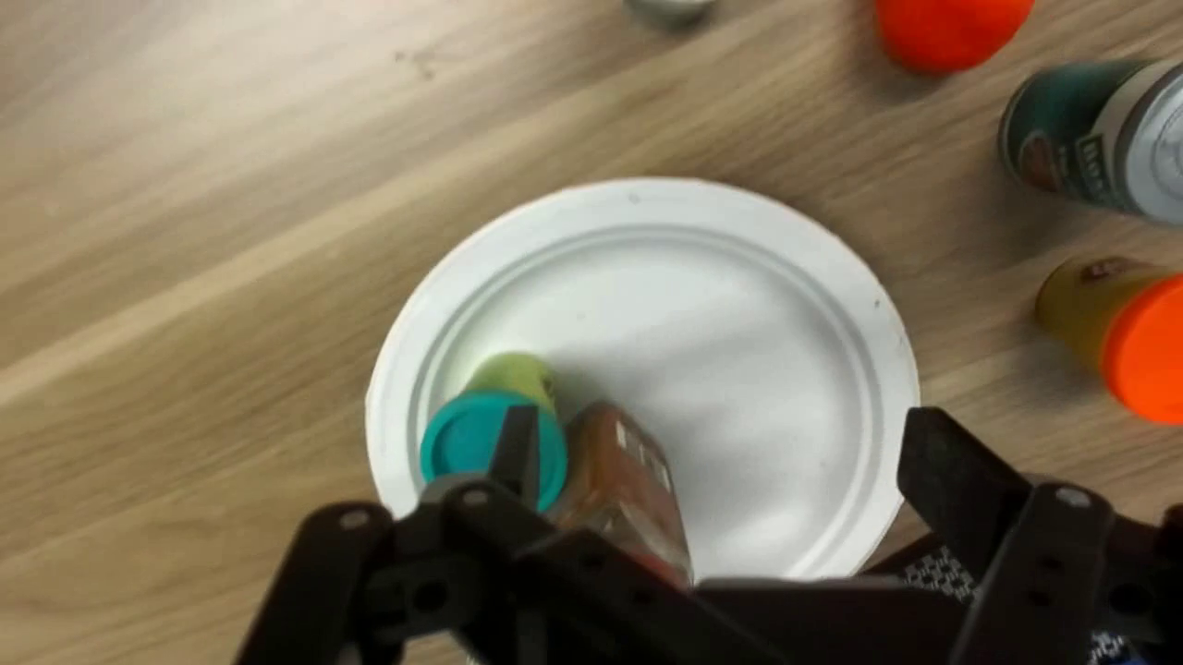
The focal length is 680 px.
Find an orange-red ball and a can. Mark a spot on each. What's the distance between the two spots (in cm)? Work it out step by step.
Orange-red ball: pixel (952, 29), depth ≈ 19.7 cm
Can: pixel (1091, 139), depth ≈ 19.9 cm
Gap across the image ≈ 5.2 cm
Depth gap = 19.9 − 19.7 = 0.2 cm
Straight-line distance = √(gap across the image² + depth gap²) = √(5.2² + 0.2²) = 5.2 cm
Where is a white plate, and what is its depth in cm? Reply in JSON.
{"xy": [758, 324], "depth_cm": 27.0}
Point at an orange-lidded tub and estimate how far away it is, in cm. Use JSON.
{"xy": [1128, 324], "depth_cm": 21.7}
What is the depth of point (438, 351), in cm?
26.2
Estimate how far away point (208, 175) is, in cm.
25.5
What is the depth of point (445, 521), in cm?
11.0
